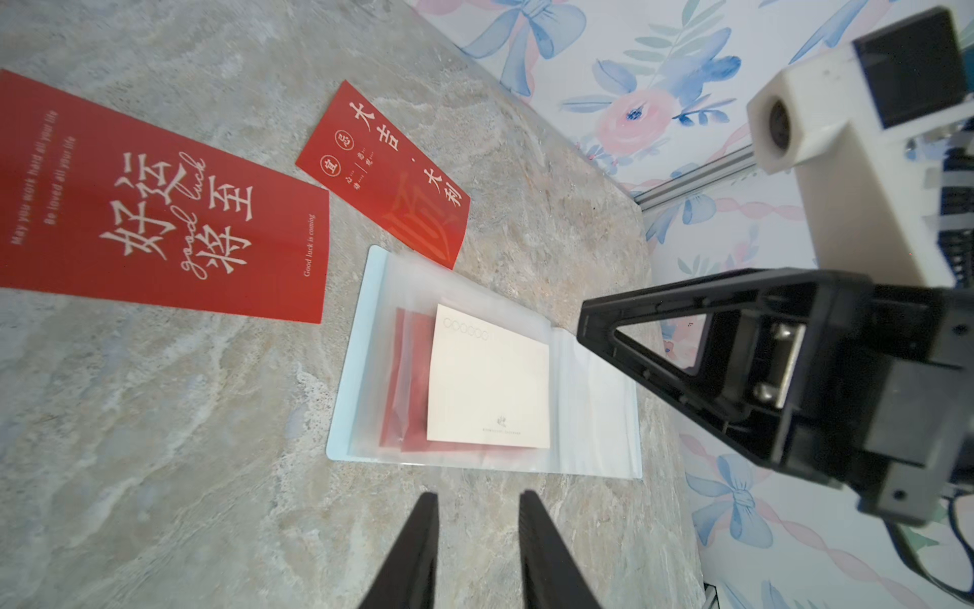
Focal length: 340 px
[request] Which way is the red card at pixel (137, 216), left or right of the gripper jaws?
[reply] left
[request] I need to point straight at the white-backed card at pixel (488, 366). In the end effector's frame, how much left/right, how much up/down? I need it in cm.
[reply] Shift 0.7 centimetres right and 8.0 centimetres down.
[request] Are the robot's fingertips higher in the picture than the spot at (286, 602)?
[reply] Yes.
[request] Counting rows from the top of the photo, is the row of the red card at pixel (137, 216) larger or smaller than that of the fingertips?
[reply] The row number is smaller for the red card at pixel (137, 216).
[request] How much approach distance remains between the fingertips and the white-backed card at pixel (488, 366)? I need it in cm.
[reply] 17.1 centimetres more.
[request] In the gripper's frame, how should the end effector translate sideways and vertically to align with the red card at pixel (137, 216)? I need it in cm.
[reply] You'd move 17.0 centimetres left and 5.1 centimetres up.
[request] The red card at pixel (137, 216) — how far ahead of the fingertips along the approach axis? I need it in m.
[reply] 0.108 metres along the approach axis.
